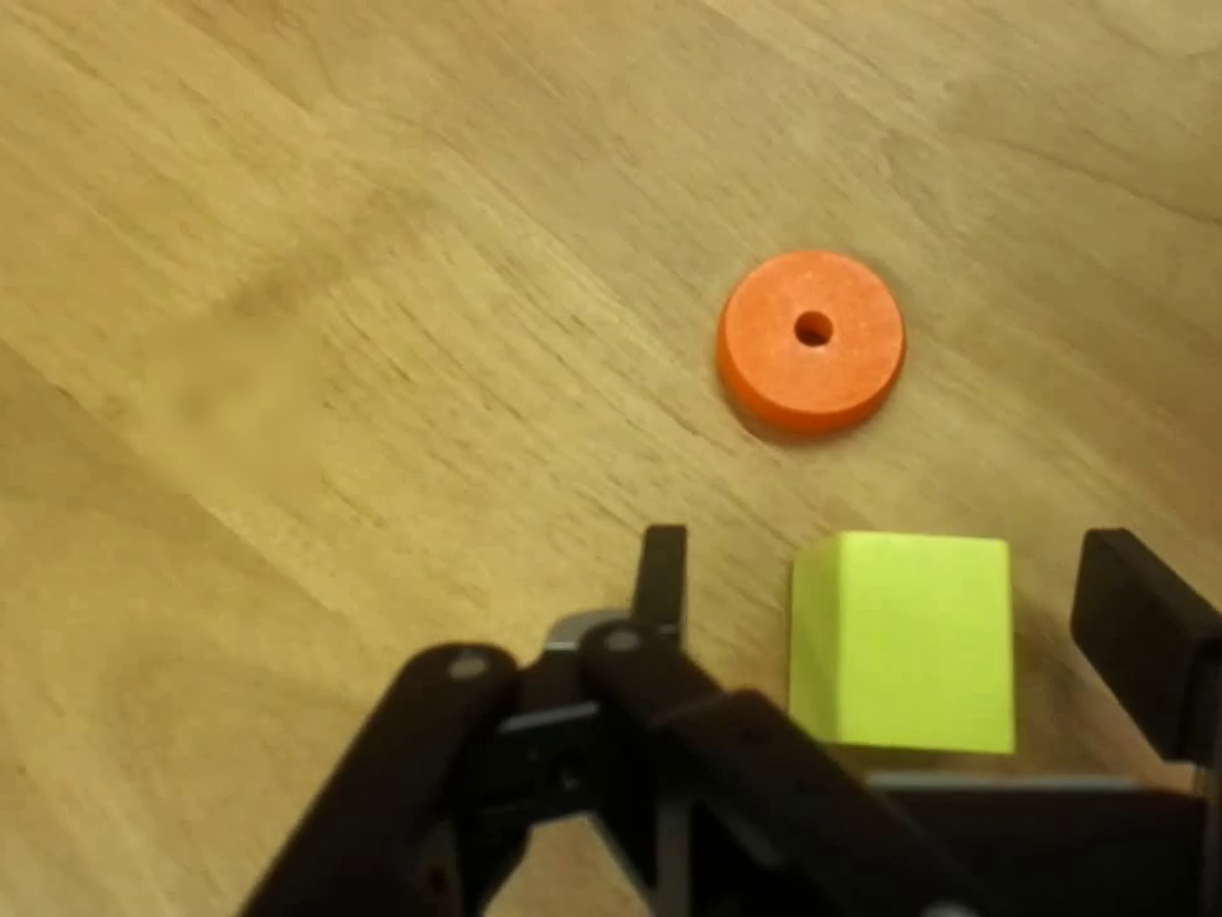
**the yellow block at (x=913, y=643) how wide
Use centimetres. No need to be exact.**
A grasp on the yellow block at (x=913, y=643) requires a jaw opening of about 4 cm.

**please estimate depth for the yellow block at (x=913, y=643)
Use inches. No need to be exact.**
The range from the camera to the yellow block at (x=913, y=643) is 6 in.

